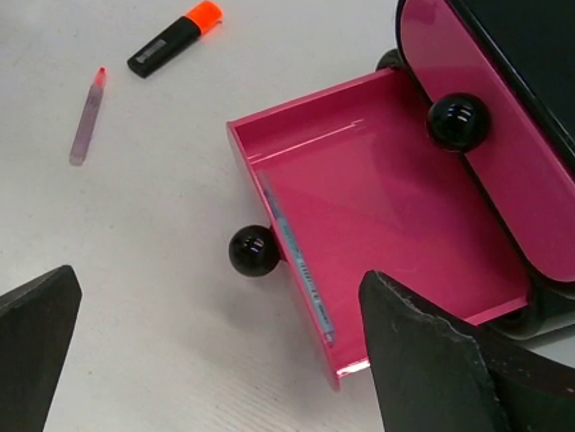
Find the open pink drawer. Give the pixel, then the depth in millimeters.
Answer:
(398, 204), 337 millimeters

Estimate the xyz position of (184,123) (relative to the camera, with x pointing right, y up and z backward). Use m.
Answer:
(-0.089, 0.079, -0.444)

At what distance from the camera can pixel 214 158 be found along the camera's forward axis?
1.407ft

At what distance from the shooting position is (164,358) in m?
0.343

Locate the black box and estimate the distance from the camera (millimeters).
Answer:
(561,19), 268 millimeters

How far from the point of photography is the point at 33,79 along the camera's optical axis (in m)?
0.454

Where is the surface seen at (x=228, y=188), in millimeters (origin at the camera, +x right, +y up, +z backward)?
(-48, 22, -415)

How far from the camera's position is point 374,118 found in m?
0.364

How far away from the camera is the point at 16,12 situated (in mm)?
495

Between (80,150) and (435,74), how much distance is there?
0.914 ft

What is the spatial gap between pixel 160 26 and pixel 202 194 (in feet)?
0.653

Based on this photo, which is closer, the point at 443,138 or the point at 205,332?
the point at 443,138

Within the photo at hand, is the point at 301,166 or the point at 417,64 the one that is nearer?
the point at 417,64

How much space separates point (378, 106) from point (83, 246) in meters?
0.236

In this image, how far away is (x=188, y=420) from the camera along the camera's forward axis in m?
0.325

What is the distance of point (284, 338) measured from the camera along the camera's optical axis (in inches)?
14.12

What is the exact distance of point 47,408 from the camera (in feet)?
0.401

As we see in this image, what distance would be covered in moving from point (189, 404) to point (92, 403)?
0.206 ft
